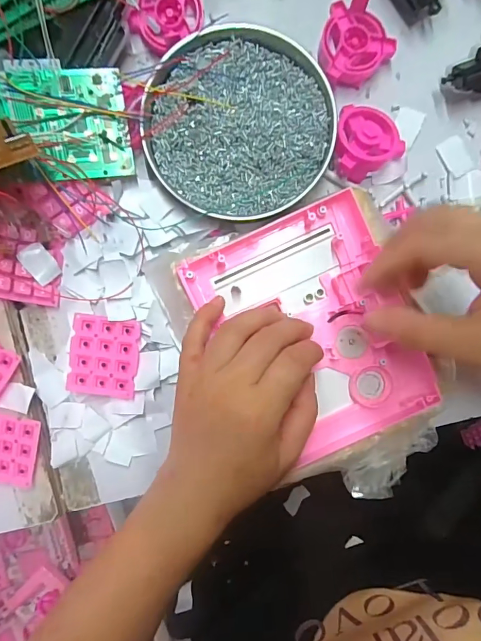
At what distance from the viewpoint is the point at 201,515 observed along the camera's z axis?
0.240 m

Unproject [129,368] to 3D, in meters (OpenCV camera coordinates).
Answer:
(-0.086, 0.038, 0.315)

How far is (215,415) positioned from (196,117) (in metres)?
0.223

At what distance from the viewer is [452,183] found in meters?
0.331

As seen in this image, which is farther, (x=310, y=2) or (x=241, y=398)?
(x=310, y=2)

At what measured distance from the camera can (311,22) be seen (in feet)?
1.109

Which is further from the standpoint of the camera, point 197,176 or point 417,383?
point 197,176

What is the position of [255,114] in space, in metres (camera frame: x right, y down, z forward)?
(0.011, -0.151, 0.322)

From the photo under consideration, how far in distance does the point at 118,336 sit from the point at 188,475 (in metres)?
0.125

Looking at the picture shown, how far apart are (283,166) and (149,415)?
0.709 feet

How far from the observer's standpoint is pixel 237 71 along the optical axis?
0.326m

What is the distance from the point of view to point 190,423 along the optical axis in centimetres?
24.8

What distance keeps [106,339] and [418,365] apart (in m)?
0.232

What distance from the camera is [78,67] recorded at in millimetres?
299

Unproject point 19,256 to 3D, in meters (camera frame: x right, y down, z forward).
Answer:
(-0.163, -0.046, 0.312)

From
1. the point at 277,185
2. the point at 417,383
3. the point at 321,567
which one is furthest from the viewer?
the point at 321,567

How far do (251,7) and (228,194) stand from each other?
0.479 ft

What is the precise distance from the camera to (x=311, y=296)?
0.297 meters

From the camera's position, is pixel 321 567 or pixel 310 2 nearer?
pixel 310 2

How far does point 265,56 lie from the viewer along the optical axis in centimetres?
32.6

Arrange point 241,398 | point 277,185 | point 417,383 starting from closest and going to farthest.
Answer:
point 241,398
point 417,383
point 277,185

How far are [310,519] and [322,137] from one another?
13.37 inches

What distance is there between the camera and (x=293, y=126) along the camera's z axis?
0.317 meters
